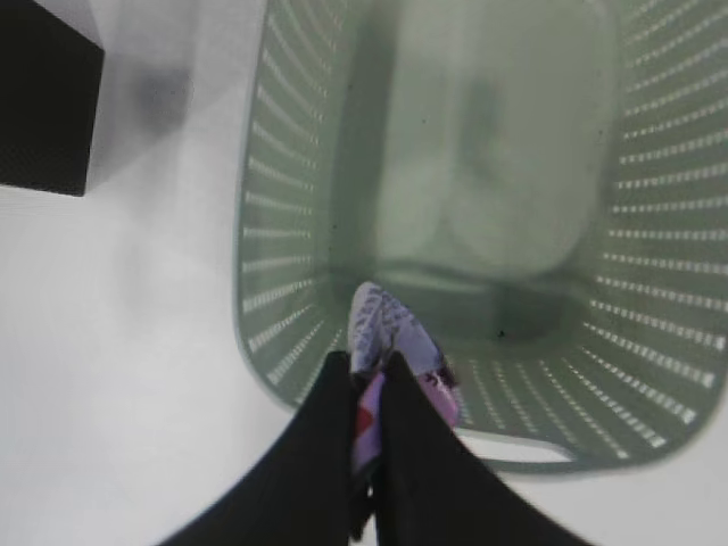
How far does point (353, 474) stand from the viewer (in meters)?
0.09

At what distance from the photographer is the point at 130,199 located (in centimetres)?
26.2

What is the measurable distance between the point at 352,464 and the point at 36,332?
22.9 centimetres

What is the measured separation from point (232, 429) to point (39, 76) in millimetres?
168

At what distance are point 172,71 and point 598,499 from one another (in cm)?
27.6

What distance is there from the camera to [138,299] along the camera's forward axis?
10.28 inches

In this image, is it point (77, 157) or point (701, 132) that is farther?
point (77, 157)

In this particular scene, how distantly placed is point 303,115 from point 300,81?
0.045 ft

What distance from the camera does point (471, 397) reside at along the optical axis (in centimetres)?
20.5

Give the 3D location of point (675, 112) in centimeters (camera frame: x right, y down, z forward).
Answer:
(11.9, -5.4, 21.8)

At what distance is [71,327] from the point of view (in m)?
0.26

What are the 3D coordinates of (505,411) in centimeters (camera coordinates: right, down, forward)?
(4.9, 5.6, 19.7)

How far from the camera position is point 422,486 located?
0.07 m

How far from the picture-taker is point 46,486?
26.0 cm

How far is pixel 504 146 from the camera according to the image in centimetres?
25.6

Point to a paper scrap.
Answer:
(387, 334)

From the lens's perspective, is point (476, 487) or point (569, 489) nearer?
point (476, 487)

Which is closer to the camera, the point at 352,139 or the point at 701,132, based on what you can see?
the point at 701,132
